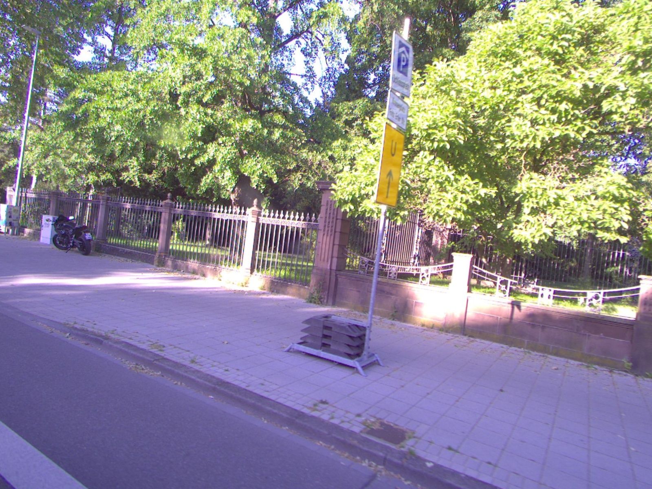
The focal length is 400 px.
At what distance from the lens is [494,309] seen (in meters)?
7.16

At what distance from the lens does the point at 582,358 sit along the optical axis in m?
6.34

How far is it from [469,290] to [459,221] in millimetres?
1409

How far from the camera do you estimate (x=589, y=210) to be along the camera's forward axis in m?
5.89

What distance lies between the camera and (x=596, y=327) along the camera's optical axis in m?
6.25

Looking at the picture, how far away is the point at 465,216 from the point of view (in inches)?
266

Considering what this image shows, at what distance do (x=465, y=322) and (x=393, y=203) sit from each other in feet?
11.5

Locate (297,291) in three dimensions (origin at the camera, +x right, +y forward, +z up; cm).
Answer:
(-67, 972, -110)

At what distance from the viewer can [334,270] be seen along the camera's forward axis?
29.8 feet

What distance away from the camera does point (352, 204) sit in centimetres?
755

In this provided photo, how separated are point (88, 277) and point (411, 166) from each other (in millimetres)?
8106

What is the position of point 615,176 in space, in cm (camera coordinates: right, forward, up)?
(447, 601, 101)

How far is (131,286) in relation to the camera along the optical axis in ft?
30.7

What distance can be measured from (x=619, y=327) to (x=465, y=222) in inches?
112

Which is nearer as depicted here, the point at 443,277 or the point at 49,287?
the point at 49,287

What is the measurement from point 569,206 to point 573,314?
68.1 inches

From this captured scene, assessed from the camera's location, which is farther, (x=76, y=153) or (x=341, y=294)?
(x=76, y=153)

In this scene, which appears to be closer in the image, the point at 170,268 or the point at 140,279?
the point at 140,279

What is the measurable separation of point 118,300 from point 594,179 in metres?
8.66

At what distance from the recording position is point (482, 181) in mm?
7288

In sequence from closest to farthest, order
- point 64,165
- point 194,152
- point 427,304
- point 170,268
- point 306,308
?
point 427,304 < point 306,308 < point 194,152 < point 170,268 < point 64,165

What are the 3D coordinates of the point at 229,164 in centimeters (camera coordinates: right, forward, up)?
(-265, 1140, 215)

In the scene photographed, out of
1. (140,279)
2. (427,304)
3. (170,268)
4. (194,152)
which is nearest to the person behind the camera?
(427,304)
